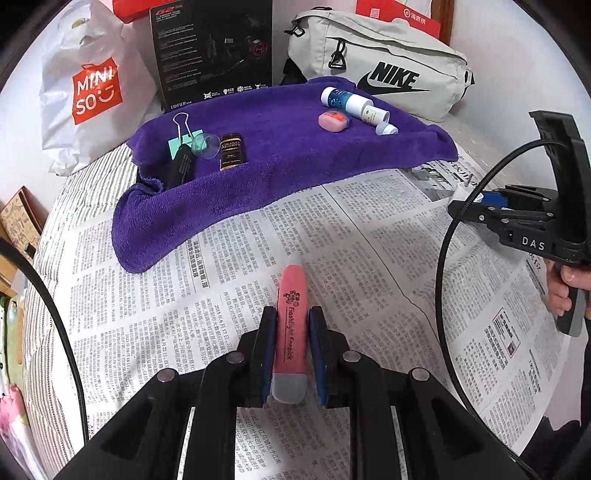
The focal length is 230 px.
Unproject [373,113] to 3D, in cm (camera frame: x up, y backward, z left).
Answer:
(19.2, -24.6, -11.0)

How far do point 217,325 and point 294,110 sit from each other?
30.9cm

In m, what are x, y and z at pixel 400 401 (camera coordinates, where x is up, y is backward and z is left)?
(-0.052, -0.062, -0.039)

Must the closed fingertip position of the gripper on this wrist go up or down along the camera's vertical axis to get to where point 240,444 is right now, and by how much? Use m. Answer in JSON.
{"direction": "down", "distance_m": 0.057}

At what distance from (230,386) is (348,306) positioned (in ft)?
0.28

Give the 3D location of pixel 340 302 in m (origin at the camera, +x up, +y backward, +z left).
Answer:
(-0.027, -0.130, -0.029)

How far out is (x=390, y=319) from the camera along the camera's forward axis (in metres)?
0.12

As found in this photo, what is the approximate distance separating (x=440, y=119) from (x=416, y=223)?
373 mm

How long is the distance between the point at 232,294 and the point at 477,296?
0.583 ft

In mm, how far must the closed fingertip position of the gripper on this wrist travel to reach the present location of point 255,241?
58

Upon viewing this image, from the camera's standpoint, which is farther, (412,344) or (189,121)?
(189,121)

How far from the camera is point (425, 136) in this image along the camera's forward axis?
200mm

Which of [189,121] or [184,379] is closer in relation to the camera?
[184,379]

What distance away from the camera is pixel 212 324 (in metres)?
0.12

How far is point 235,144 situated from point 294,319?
0.604ft

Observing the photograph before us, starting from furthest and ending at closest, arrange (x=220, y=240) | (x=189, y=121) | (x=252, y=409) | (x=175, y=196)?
(x=189, y=121), (x=220, y=240), (x=175, y=196), (x=252, y=409)

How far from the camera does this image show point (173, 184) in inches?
6.33

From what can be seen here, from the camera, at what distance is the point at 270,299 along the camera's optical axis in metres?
0.13

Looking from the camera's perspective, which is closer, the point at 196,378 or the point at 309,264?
the point at 196,378

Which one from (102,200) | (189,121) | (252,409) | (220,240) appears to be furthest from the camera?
(189,121)

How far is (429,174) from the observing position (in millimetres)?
215

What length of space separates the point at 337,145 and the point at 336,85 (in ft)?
0.79

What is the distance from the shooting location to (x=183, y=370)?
104 mm

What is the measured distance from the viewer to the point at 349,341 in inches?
4.52

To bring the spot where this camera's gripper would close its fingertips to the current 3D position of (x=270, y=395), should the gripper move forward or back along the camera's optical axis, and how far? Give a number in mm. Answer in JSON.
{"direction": "back", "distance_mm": 33}

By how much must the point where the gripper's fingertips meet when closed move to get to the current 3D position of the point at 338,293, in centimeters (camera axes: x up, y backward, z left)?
(1.2, -0.3, -2.8)

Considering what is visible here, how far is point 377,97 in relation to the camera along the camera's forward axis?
32.0 centimetres
